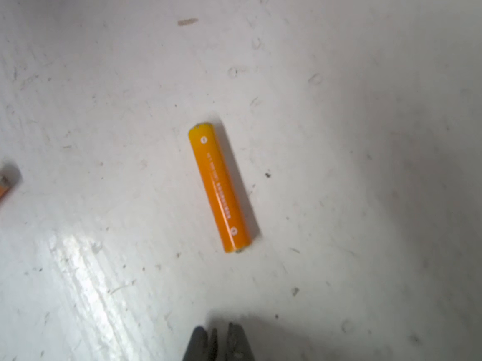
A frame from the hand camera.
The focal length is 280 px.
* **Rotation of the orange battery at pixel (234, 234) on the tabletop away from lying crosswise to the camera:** 70 degrees
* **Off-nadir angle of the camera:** 8 degrees
